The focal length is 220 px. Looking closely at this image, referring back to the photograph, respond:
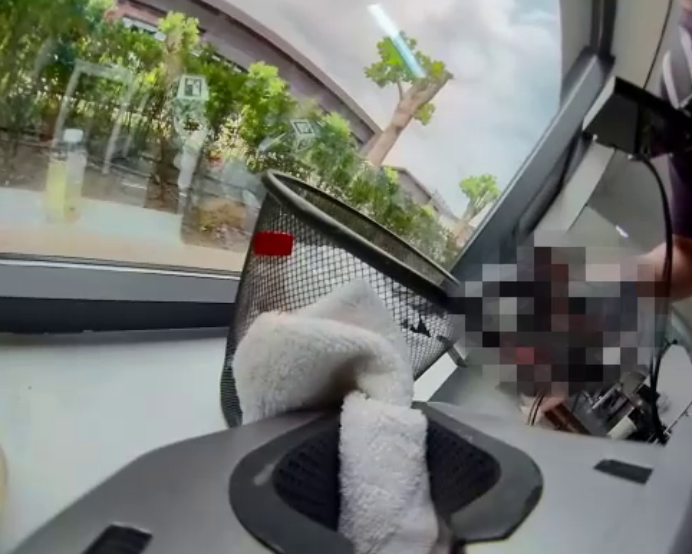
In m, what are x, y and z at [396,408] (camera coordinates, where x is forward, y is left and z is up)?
(0.073, -0.019, -0.051)

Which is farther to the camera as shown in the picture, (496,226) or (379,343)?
(496,226)

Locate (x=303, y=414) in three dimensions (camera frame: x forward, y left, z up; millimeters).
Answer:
(81, 19, -57)

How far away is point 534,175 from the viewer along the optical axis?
764mm

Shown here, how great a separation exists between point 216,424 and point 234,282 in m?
0.22

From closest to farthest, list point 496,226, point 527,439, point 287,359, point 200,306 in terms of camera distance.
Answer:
point 527,439
point 287,359
point 200,306
point 496,226

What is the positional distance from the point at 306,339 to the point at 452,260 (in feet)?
3.43

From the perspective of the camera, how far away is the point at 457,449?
0.06 m

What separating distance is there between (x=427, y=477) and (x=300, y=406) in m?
0.06

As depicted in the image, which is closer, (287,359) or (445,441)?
(445,441)

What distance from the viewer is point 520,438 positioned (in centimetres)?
4.7

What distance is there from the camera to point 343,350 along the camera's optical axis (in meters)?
0.09

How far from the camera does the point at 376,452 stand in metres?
0.06

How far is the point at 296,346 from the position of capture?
0.278 feet

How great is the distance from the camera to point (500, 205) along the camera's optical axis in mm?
864

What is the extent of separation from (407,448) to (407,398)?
0.02 meters

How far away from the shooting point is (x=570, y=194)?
1213mm

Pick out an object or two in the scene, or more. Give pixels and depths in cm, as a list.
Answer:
- white cloth (325, 359): 8.4 cm
